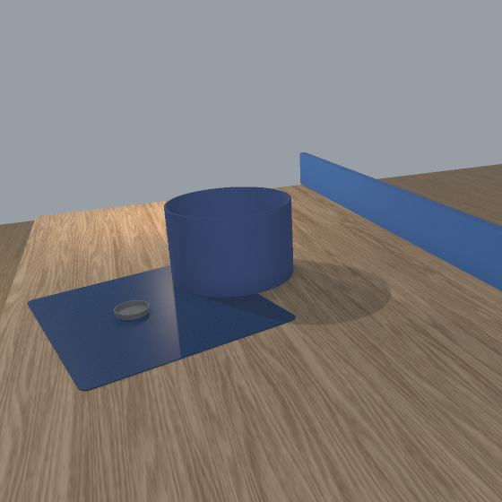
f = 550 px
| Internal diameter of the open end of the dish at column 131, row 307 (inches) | 2.3 inches |
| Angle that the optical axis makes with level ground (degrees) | 19 deg |
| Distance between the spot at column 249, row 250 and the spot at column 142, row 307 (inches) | 8.5 inches |
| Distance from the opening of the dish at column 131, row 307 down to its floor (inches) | 0.3 inches |
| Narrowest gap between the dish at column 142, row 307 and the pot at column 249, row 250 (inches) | 3.5 inches |
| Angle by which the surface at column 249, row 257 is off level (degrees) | 90 deg |
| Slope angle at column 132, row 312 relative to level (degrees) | 6 deg |
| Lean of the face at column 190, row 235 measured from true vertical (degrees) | 0 deg |
